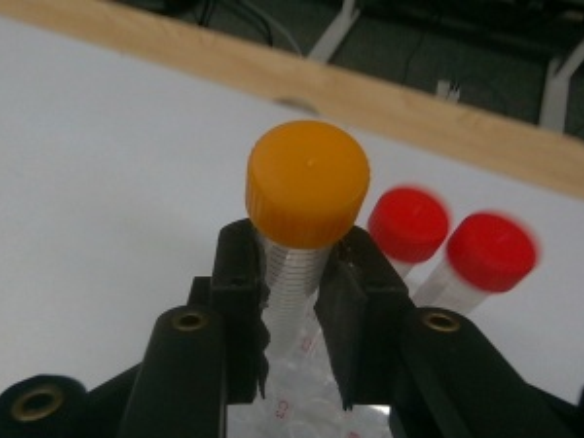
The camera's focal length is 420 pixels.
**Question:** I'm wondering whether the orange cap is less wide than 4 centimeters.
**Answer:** Yes.

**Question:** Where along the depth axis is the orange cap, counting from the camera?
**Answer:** The range from the camera to the orange cap is 5.5 centimeters.

